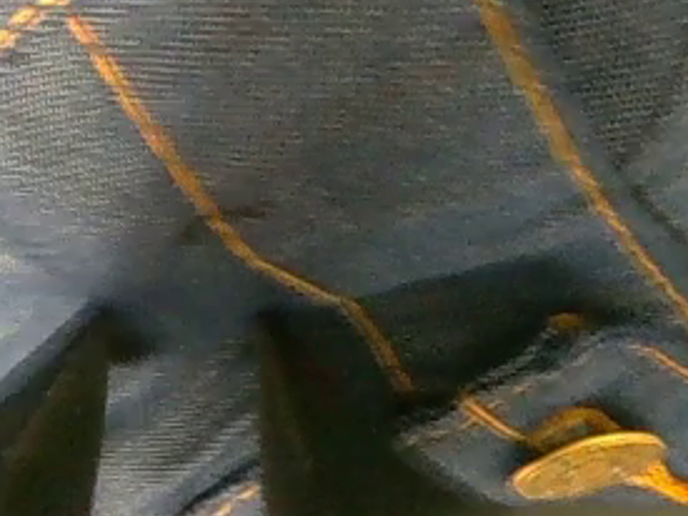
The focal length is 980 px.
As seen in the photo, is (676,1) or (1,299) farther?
(1,299)

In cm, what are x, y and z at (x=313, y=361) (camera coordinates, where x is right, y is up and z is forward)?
(-0.4, -1.3, 12.2)

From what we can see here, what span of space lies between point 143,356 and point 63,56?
4.7 centimetres

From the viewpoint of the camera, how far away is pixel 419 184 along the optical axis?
112 mm

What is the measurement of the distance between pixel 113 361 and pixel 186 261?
0.070 ft

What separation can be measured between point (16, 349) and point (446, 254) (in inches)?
2.40

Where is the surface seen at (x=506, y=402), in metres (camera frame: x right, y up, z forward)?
(0.021, -0.019, 0.132)

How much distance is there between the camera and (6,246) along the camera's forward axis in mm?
119

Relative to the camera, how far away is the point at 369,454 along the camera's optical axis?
9.3 cm

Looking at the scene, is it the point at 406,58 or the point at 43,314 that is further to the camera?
the point at 43,314

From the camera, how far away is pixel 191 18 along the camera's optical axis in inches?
3.87

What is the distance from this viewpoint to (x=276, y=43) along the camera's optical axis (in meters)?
0.100

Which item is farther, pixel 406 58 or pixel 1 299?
pixel 1 299

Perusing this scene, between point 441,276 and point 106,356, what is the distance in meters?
0.049

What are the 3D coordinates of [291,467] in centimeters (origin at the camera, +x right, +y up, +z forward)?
(-0.5, -2.0, 9.3)

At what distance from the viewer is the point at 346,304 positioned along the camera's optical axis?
0.124m

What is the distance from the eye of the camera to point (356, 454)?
3.63 inches

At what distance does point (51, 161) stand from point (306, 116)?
0.030 metres

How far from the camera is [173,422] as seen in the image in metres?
0.139

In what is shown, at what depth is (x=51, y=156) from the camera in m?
0.109
